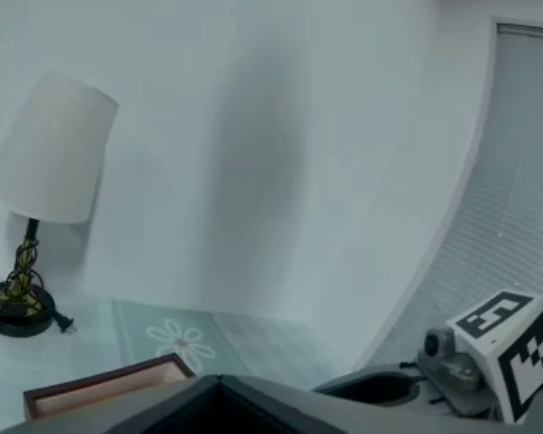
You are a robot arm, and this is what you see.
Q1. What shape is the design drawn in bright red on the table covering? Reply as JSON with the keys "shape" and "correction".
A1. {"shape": "flower", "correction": "The design is white, not bright red."}

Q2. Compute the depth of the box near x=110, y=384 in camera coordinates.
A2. 17.6 centimetres.

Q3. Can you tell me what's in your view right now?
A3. A table against a pale wall holds a lamp with a white shade and an open wooden box beside a flower-patterned covering, with window blinds on the right and parts of a gripper with a black-and-white marker in the foreground.

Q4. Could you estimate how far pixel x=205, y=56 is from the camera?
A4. 44.6 centimetres.

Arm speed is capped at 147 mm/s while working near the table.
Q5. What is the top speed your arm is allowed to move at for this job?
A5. My arm speed is capped at 147 mm/s.

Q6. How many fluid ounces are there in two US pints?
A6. Two US pints equal 32 US fluid ounces.

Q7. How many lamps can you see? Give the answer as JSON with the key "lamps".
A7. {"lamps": 1}

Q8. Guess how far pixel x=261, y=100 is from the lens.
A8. 55.4 centimetres.

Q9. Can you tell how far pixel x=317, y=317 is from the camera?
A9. 91.0 centimetres.

